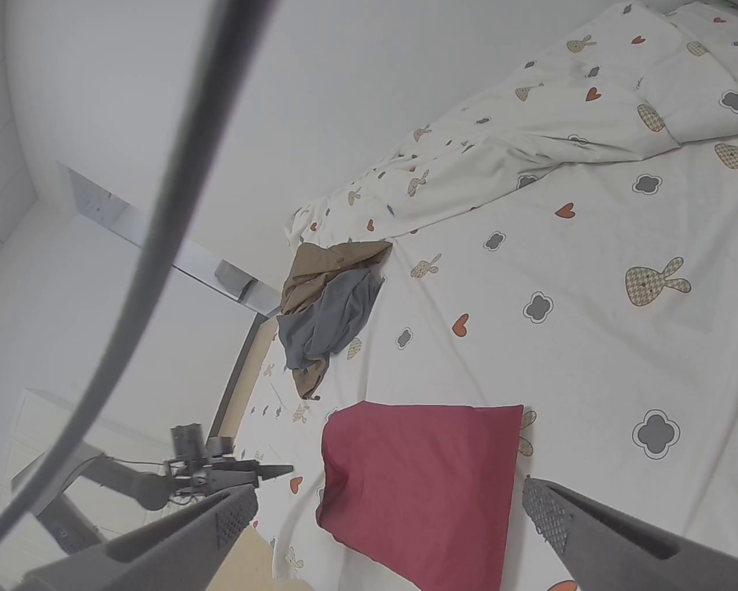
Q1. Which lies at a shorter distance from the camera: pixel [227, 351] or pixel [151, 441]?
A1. pixel [151, 441]

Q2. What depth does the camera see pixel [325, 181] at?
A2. 1.44 meters

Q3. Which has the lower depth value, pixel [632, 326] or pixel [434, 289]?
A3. pixel [632, 326]

